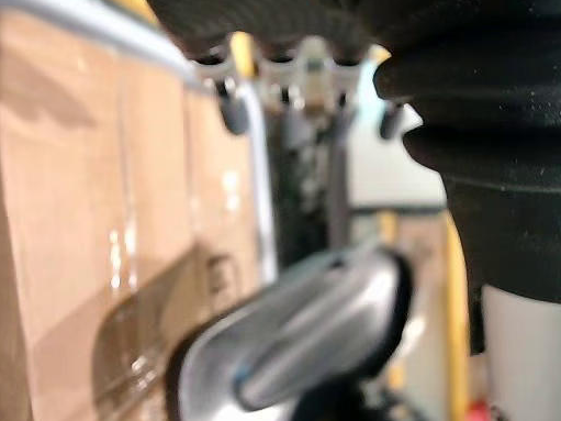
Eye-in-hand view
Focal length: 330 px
How far is the surface at (x=51, y=37) located from the surface at (x=183, y=294)? 201 millimeters
Camera-to-surface at (x=77, y=273) range? 196 millimeters
i need the depth for the surface at (x=102, y=166) 215 millimeters
